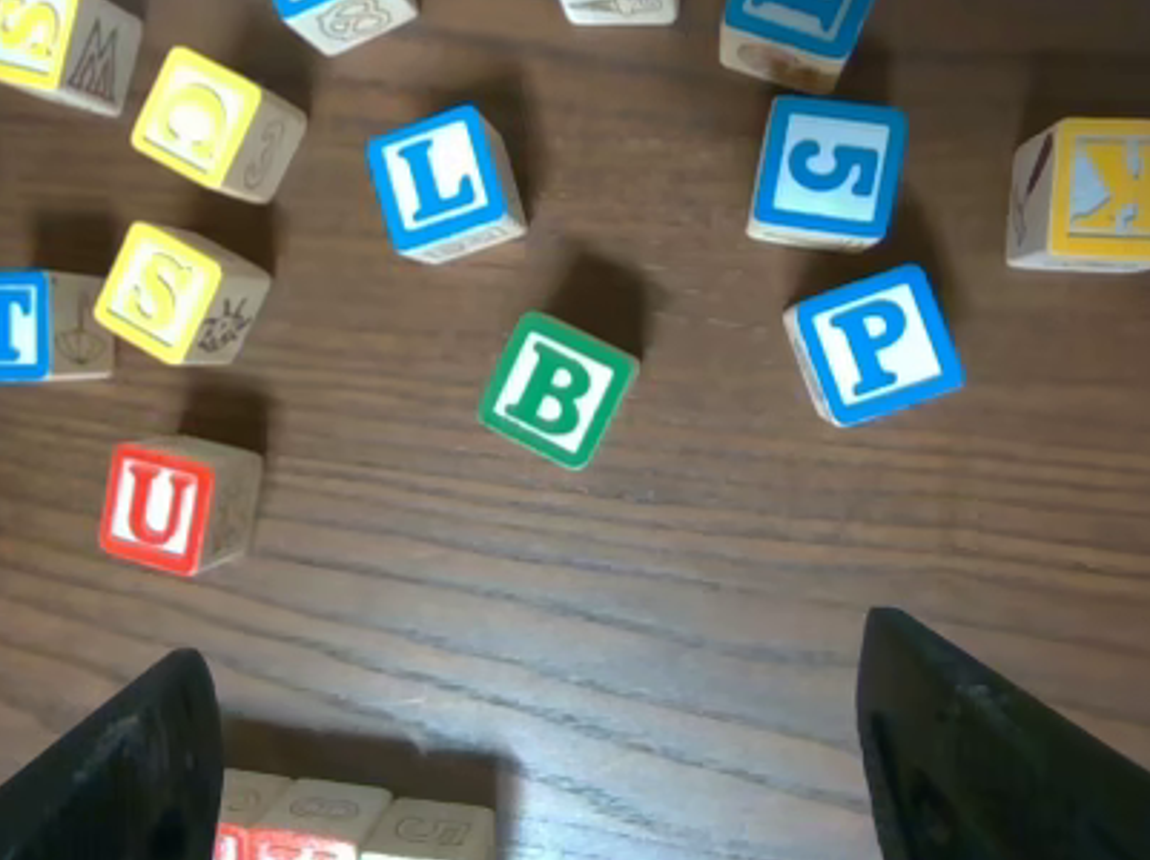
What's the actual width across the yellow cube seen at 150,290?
~1.6 inches

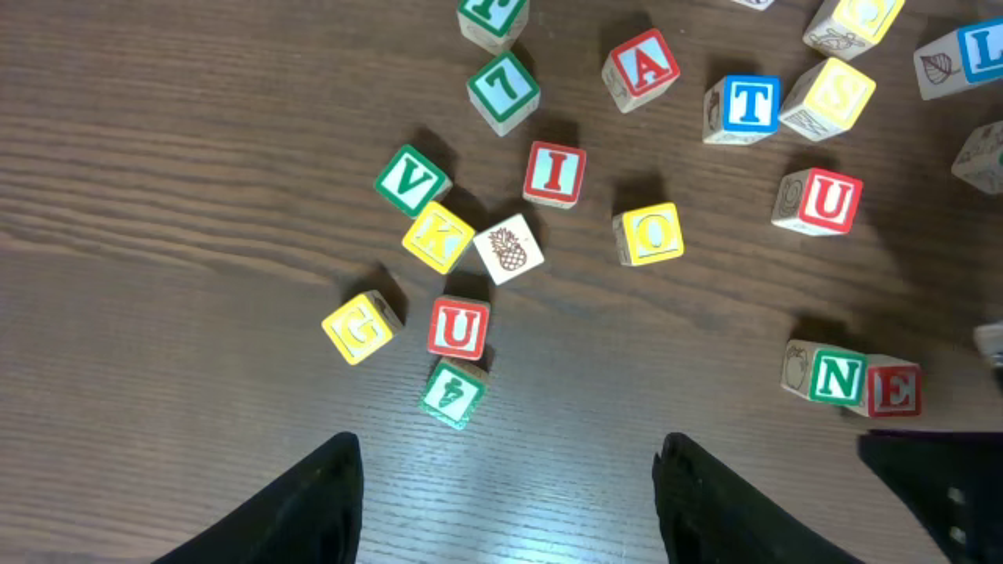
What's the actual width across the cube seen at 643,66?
~1.5 inches

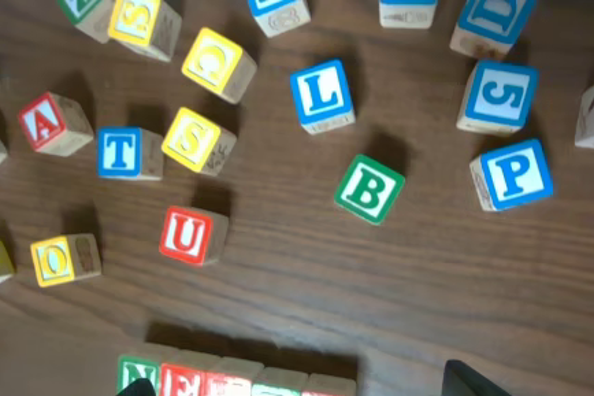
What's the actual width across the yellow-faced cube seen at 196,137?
~1.6 inches

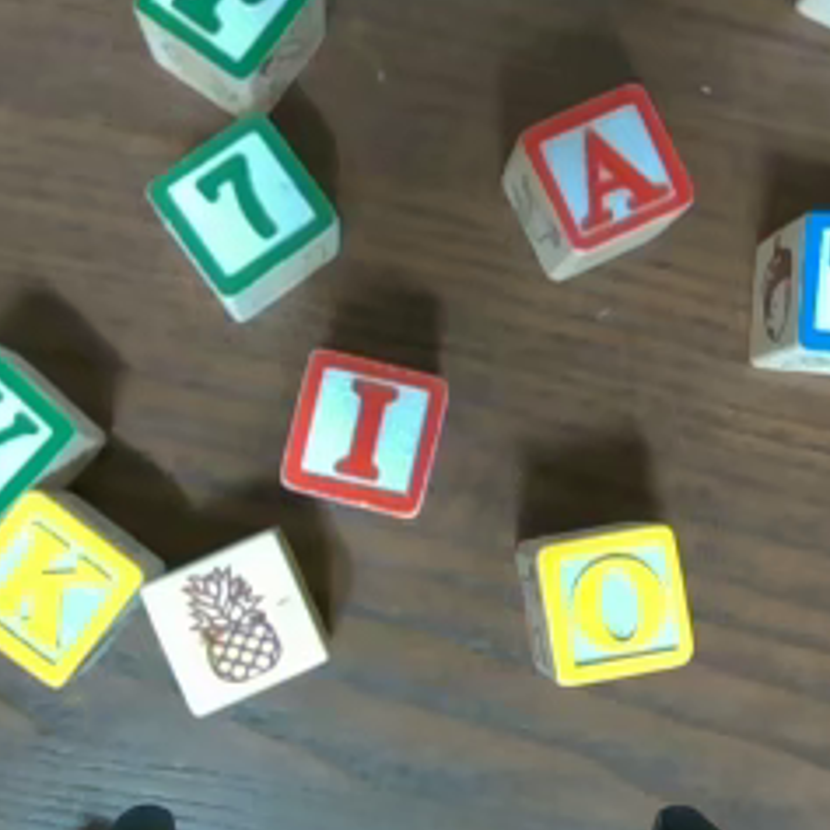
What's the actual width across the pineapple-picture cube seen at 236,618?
~1.2 inches

